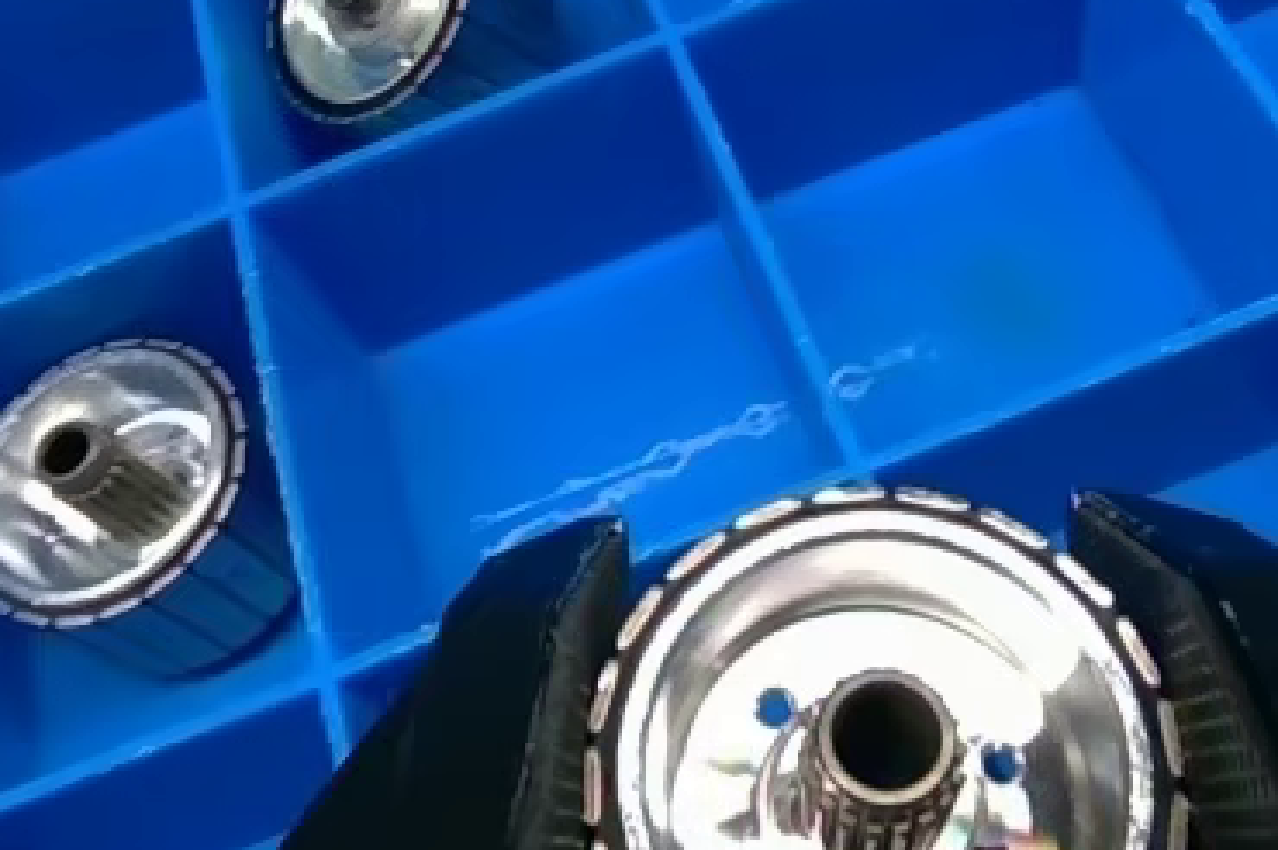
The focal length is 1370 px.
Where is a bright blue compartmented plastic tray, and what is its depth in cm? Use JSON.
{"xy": [913, 181], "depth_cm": 17.9}
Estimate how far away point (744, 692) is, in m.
0.09
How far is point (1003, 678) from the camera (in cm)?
8.6
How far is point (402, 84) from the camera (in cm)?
17.5
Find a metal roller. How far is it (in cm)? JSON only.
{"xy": [882, 803], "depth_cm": 7.7}
